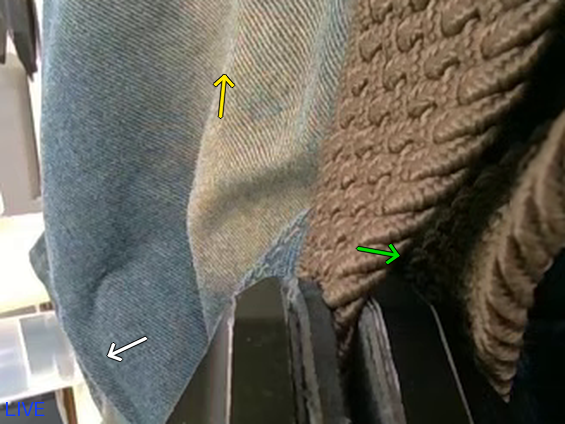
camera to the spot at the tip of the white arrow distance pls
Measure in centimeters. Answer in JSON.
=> {"estimate_cm": 17.9}
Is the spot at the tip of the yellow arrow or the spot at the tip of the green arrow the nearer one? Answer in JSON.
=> {"estimate": "spot at the tip of the green arrow"}
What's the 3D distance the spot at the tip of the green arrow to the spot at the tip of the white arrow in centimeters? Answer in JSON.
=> {"estimate_cm": 12.3}
